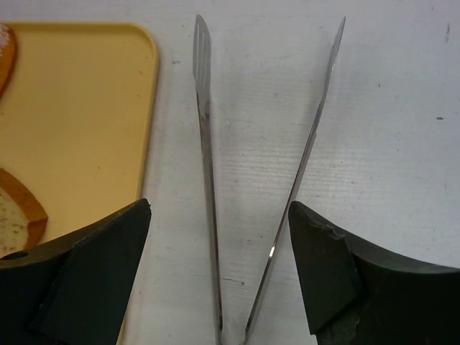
my fingertips and the slice at column 18, row 215, less than 100 mm apart?
A) Yes
B) No
Answer: B
In this picture, the tray at column 79, row 108 is left of the gripper or right?
A) right
B) left
Answer: B
How deep is the tray at column 79, row 108 relative to the fingertips, in the gripper's pointing direction?
A) 73 mm
B) 136 mm
Answer: B
